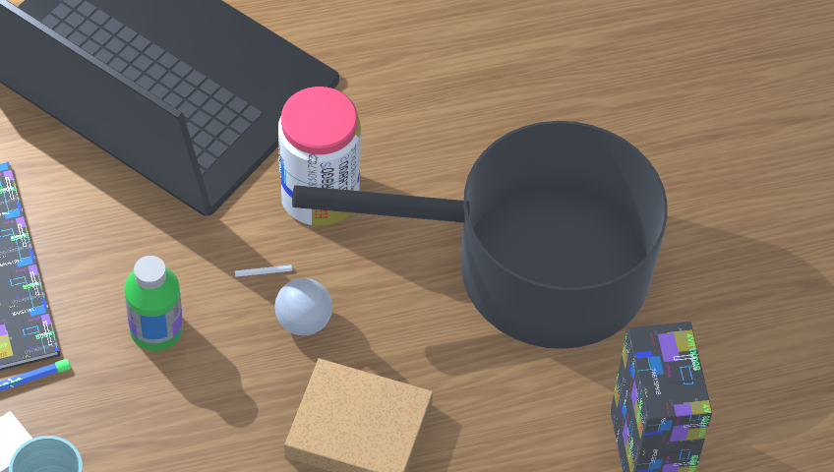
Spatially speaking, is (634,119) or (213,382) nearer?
(213,382)

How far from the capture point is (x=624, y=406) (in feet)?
7.405

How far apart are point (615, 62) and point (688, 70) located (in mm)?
80

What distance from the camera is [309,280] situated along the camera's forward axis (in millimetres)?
2345

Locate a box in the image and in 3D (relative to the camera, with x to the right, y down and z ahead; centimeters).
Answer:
[660, 400], at (22.1, 14.9, 215.8)

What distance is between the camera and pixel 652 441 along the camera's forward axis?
7.167 feet

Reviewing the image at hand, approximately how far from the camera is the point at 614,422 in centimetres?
231.7

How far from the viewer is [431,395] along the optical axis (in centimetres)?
230.6

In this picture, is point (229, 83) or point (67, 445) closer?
point (67, 445)

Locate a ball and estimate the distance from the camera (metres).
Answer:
[303, 307], 2.326 metres

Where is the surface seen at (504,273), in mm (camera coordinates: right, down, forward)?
(84, 36, 2289)

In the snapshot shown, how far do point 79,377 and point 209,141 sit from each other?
30.1cm

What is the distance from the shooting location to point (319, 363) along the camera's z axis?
7.617 ft

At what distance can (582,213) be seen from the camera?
8.059 ft

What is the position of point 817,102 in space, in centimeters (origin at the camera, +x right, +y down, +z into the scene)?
(42.9, -14.3, 255.0)

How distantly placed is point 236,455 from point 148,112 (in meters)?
0.341

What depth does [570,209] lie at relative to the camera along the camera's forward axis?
2458 millimetres

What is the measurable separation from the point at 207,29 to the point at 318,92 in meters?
0.251

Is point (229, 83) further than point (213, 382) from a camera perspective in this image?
Yes
